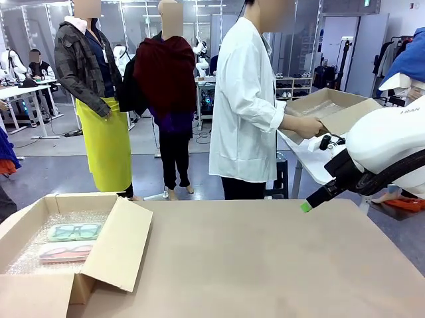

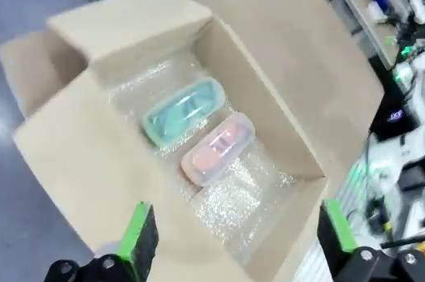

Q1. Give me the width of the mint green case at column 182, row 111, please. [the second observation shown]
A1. around 2.5 inches

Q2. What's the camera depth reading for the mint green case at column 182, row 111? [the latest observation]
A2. around 18.0 inches

